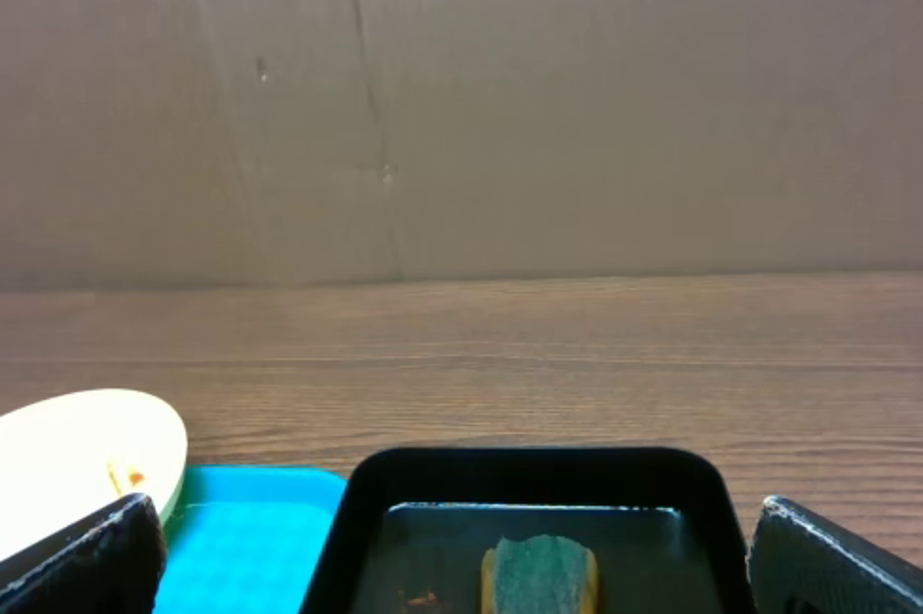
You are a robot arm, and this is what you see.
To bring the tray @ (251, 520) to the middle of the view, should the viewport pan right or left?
Left.
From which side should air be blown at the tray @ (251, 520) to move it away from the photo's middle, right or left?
Right.
